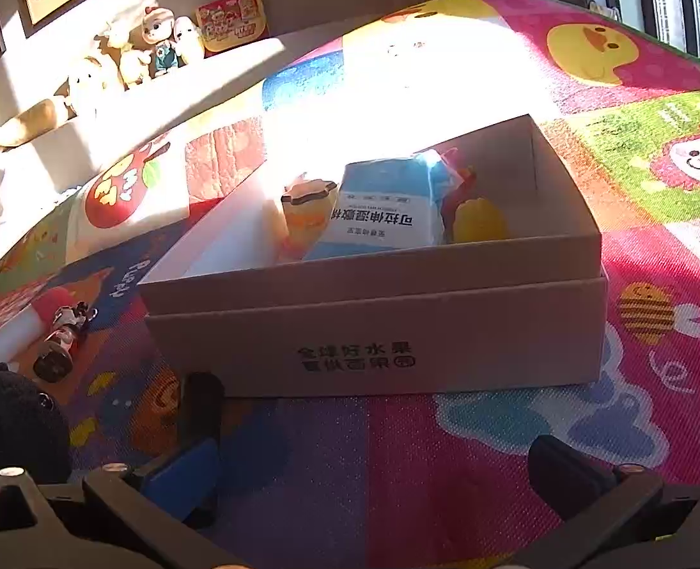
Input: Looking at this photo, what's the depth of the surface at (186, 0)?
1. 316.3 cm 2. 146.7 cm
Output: 2.
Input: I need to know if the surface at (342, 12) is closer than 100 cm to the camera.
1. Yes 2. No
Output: 2.
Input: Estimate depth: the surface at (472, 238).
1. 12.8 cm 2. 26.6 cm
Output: 2.
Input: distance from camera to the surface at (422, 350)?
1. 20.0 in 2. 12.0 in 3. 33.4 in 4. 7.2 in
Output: 4.
